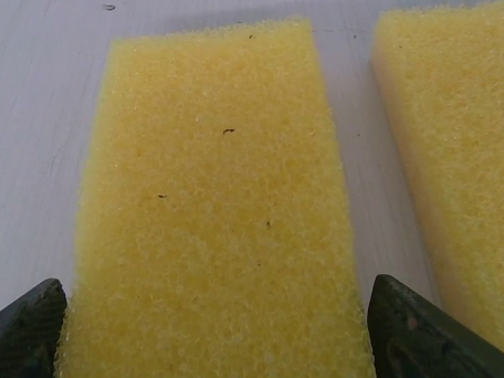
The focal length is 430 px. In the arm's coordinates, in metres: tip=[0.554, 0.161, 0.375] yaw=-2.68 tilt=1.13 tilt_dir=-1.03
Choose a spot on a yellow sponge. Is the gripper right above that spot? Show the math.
Yellow sponge: pixel (216, 164)
Going straight down, the gripper lands at: (217, 300)
Gap right in the picture ≈ 0.000 m
Gap up in the picture ≈ 0.032 m
Picture right, in the arm's axes = (cos(yaw), sin(yaw)) = (cos(-2.68), sin(-2.68)) = (-0.895, -0.445)
Picture up, in the arm's axes = (-sin(yaw), cos(yaw)) = (0.445, -0.895)
Move = gap right × picture right + gap up × picture up = 0.000 × (-0.895, -0.445) + 0.032 × (0.445, -0.895) = (0.014, -0.029) m
Target = tip + move = (0.554, 0.161) + (0.014, -0.029) = (0.568, 0.132) m
Length of the move = √(0.014² + (-0.029)²) = 0.032 m
Lined up (within 0.02 m)? 0.032 ≥ 0.02, so no
